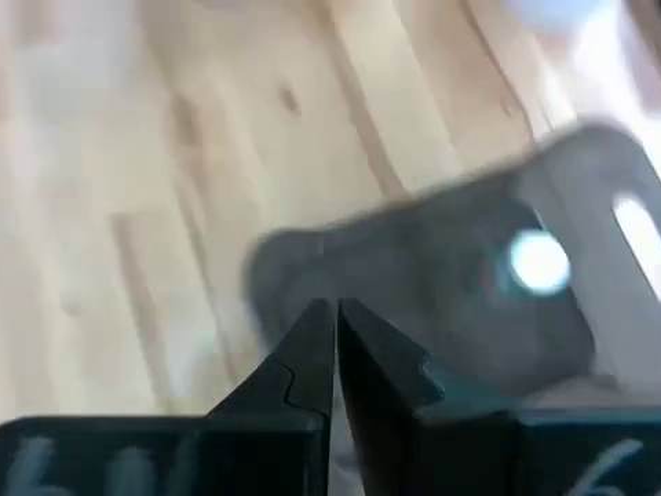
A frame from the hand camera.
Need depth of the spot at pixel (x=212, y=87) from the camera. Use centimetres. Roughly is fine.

Its depth is about 28 cm.

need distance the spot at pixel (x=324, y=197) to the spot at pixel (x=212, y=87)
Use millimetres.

Roughly 103 mm.

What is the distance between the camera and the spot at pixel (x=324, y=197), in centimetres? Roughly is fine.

It's about 28 cm away.

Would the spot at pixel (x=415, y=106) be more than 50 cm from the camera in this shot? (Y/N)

N.

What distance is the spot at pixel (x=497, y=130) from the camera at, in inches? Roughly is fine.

About 12 in.

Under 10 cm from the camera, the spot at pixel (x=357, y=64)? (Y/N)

N.

